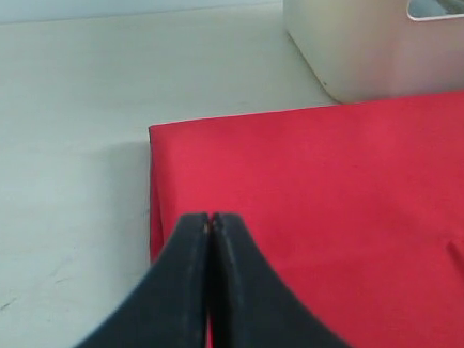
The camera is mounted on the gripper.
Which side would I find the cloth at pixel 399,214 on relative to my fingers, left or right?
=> right
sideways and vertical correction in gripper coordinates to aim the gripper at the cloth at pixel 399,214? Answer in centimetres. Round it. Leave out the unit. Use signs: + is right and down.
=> [13, 12]
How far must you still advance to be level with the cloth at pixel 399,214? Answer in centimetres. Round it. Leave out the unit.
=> 21
